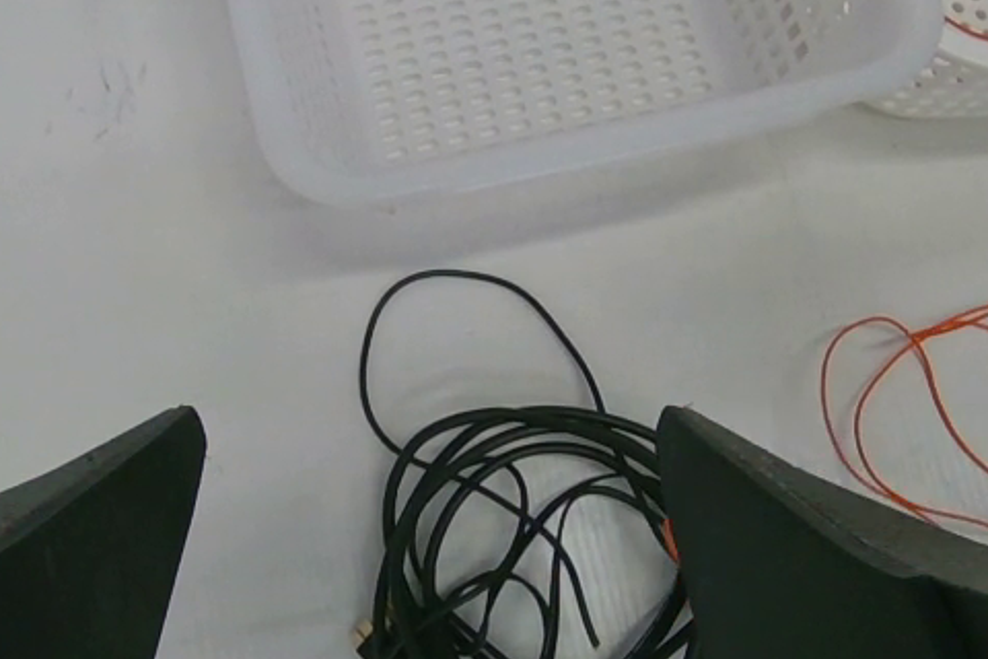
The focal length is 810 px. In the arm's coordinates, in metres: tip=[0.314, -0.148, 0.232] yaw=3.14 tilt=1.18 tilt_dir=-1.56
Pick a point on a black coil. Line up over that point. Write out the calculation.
Black coil: pixel (523, 592)
Where the gripper would land: (455, 513)
Offset right in the image ~ 0.029 m
Offset up in the image ~ -0.033 m
Image right, in the arm's axes = (cos(yaw), sin(yaw)) = (cos(3.14), sin(3.14)) = (-1.000, 0.002)
Image up, in the arm's axes = (-sin(yaw), cos(yaw)) = (-0.002, -1.000)
Move = offset right * image right + offset up * image up = 0.029 * (-1.000, 0.002) + (-0.033) * (-0.002, -1.000) = (-0.029, 0.033) m
New position = tip + move = (0.314, -0.148) + (-0.029, 0.033) = (0.285, -0.115) m
Distance to move = sqrt((-0.029)**2 + 0.033**2) = 0.044 m
Lined up before moving (within 0.02 m)? 0.044 >= 0.02, so no
